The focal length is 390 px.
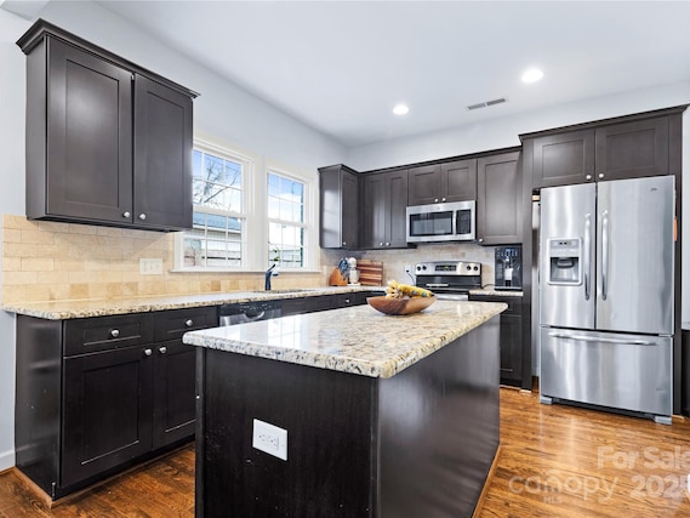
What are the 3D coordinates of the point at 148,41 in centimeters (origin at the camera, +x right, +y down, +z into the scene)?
(-152, -167, 294)

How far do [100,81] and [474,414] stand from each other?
2785mm

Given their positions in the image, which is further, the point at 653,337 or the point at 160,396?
the point at 653,337

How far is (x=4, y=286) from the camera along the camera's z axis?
209 cm

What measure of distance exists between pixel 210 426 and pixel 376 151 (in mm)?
4793

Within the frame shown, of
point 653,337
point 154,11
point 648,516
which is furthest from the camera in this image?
point 653,337

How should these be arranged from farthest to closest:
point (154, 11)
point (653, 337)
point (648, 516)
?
1. point (653, 337)
2. point (154, 11)
3. point (648, 516)

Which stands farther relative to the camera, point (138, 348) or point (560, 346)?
point (560, 346)

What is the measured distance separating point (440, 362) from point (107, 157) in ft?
7.41

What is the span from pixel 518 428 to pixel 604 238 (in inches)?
67.5

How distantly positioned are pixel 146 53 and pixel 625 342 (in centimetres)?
443

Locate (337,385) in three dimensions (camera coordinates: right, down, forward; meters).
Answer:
(-0.02, 0.32, 0.98)

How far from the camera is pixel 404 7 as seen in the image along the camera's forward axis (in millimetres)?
2635

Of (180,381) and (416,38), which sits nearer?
(180,381)

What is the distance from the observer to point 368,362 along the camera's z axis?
89cm

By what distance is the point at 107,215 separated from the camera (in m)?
2.33

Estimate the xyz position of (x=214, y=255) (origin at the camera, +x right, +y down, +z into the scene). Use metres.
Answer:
(-1.21, -0.03, 3.53)

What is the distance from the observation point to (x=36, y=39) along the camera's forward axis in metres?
2.07

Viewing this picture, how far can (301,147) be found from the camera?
4.66 metres

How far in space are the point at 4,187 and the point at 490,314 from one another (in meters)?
2.72

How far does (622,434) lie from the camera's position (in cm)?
285

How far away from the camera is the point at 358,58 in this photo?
3256 millimetres

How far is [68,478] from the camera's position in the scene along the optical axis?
1.84 metres
